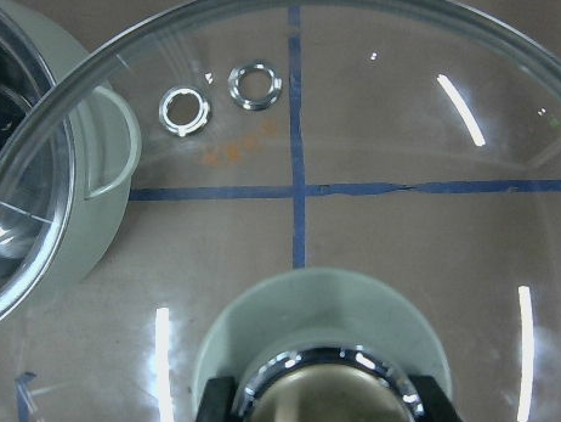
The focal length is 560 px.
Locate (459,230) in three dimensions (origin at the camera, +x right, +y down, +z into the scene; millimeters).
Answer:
(148, 16, 469)

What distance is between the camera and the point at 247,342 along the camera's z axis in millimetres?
154

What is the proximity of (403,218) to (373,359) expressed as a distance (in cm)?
34.7

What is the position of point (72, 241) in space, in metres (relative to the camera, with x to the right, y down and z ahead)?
(-0.134, 0.019, 0.363)

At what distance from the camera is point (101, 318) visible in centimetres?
48.2

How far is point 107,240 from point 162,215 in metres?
0.057

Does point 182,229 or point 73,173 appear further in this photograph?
point 182,229

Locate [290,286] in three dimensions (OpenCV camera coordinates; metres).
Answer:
(0.003, 0.021, 0.155)

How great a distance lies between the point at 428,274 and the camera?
0.473 metres

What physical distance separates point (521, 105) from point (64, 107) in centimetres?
37.2

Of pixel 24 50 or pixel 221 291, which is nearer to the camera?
pixel 24 50

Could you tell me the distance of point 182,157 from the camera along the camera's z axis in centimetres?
46.6

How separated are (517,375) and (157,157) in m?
0.354

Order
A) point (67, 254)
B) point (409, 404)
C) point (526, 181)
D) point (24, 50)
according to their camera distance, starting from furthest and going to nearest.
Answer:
point (526, 181), point (67, 254), point (24, 50), point (409, 404)

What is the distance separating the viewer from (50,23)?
15.55 inches

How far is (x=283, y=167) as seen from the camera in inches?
18.35

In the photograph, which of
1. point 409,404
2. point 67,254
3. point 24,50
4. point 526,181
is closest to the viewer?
point 409,404

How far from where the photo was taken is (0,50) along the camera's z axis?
0.412 metres

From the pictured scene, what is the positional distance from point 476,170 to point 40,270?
33.6cm

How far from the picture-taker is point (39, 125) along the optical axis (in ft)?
0.599

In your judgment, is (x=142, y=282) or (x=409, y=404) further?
(x=142, y=282)

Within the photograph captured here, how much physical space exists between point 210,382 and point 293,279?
3.5 cm

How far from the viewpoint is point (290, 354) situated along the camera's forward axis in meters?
0.135
